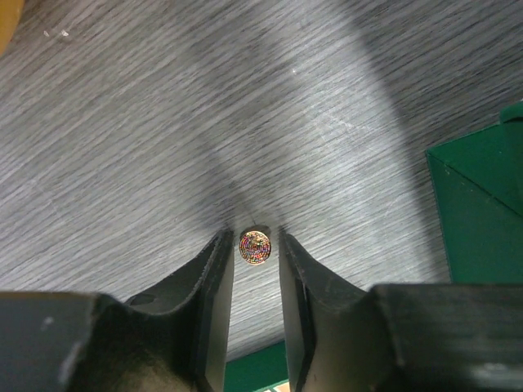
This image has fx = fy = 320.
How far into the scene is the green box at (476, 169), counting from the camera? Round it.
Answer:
~11 cm
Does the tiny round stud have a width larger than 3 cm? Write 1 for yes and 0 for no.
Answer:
0
